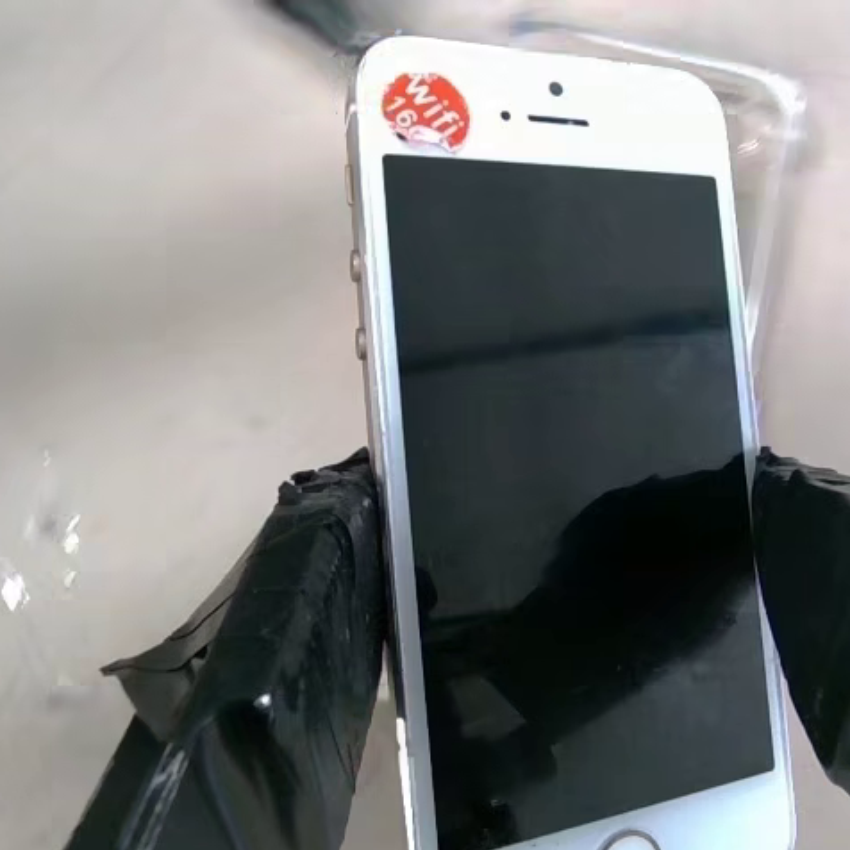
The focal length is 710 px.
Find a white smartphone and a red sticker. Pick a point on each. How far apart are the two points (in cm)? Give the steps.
White smartphone: pixel (547, 258), depth ≈ 9.6 cm
Red sticker: pixel (424, 106), depth ≈ 9.4 cm
Gap in the image plane ≈ 2.6 cm
Depth gap = 9.6 - 9.4 = 0.2 cm
Distance = sqrt(gap in the image plane^2 + depth gap^2) = sqrt(2.6^2 + 0.2^2) = 2.6 cm
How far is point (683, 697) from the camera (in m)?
0.094
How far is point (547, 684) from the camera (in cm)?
8.9
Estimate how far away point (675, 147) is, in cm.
10.5
